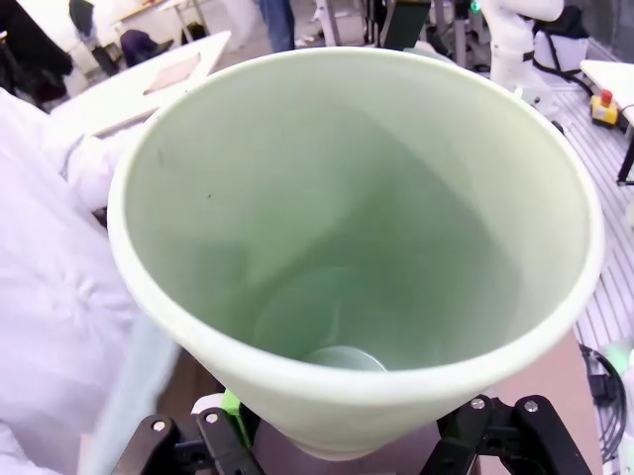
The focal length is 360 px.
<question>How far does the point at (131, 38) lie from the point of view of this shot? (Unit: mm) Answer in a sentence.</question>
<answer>The point at (131, 38) lies at roughly 2882 millimetres from the camera.</answer>
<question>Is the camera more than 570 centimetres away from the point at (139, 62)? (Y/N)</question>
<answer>N</answer>
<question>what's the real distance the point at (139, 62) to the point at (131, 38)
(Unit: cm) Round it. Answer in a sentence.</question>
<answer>As the crow flies, the point at (139, 62) to the point at (131, 38) is 29 centimetres.</answer>
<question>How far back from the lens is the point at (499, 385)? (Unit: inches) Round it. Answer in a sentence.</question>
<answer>Seen from the camera, the point at (499, 385) lies at a depth of 14 inches.</answer>
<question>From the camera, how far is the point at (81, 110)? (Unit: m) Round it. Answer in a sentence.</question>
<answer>From the lens, the point at (81, 110) is about 1.29 metres away.</answer>
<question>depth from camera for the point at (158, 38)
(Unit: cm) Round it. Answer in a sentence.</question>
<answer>The point at (158, 38) appears at a camera distance of 346 centimetres.</answer>
